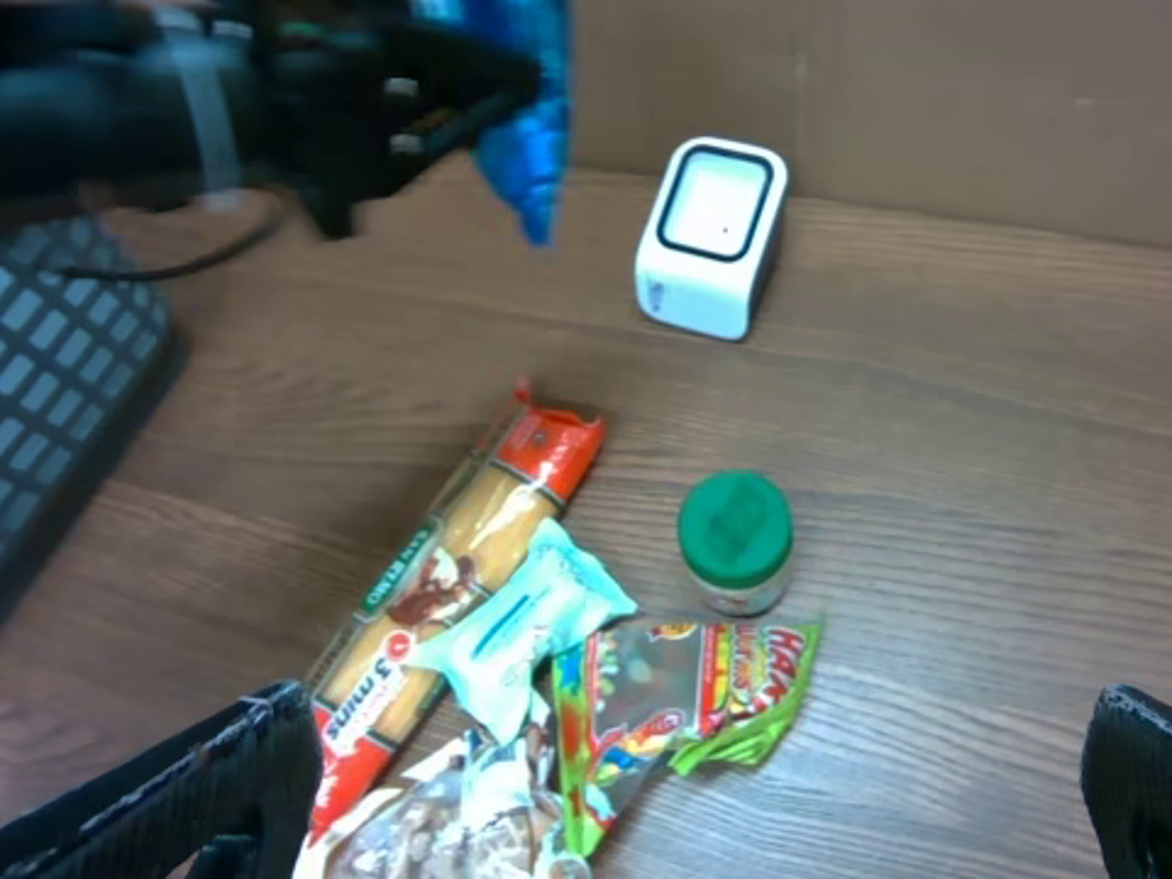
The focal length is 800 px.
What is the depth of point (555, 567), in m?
0.494
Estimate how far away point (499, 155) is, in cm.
32.7
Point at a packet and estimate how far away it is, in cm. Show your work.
Pixel: (684, 692)
Edges: (560, 739), (780, 739)
Size in the image = 780 - 560 = 220 px
True size ≈ 12.6 cm
Depth = focal length · true size / size in the image = 800 · 12.6 / 220 = 45.8 cm
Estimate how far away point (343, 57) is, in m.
0.246
